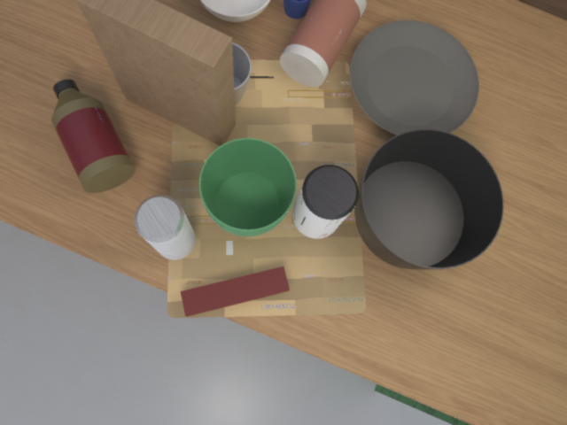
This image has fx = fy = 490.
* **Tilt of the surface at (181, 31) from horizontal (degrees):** 0
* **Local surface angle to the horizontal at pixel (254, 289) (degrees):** 0
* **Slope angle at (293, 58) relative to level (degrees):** 90
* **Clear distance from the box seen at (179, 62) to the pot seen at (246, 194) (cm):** 3
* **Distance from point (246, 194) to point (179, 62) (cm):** 22
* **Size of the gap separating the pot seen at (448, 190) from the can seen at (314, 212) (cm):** 1
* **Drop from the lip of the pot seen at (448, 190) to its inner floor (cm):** 9
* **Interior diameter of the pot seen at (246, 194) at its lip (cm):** 11
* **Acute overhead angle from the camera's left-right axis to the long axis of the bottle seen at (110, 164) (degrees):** 61
